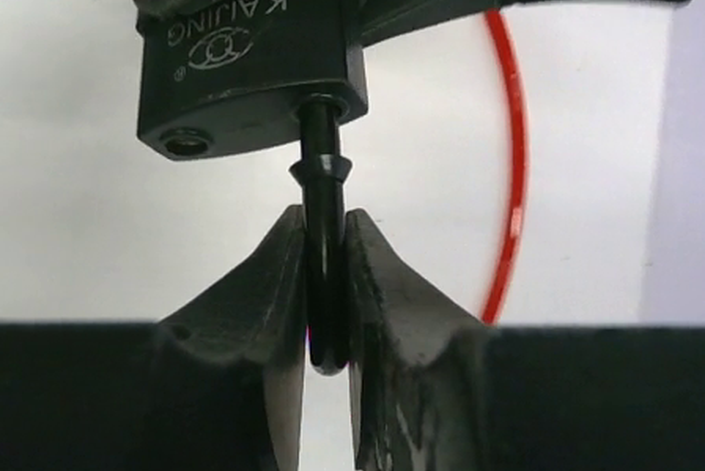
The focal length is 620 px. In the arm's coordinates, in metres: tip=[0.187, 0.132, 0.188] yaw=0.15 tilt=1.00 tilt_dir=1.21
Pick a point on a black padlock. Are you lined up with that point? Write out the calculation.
Black padlock: pixel (232, 70)
Going straight down, the gripper lands at: (100, 170)
Gap right in the picture ≈ -0.026 m (as if seen from straight overhead; perspective puts the point's pixel right of the landing spot)
Gap up in the picture ≈ 0.035 m
Picture right, in the arm's axes = (cos(yaw), sin(yaw)) = (cos(0.15), sin(0.15)) = (0.989, 0.149)
Picture up, in the arm's axes = (-sin(yaw), cos(yaw)) = (-0.149, 0.989)
Move = gap right × picture right + gap up × picture up = -0.026 × (0.989, 0.149) + 0.035 × (-0.149, 0.989) = (-0.031, 0.031) m
New position = tip + move = (0.187, 0.132) + (-0.031, 0.031) = (0.156, 0.163) m
Length of the move = √((-0.031)² + 0.031²) = 0.044 m
Lined up (within 0.02 m)? 0.044 ≥ 0.02, so no
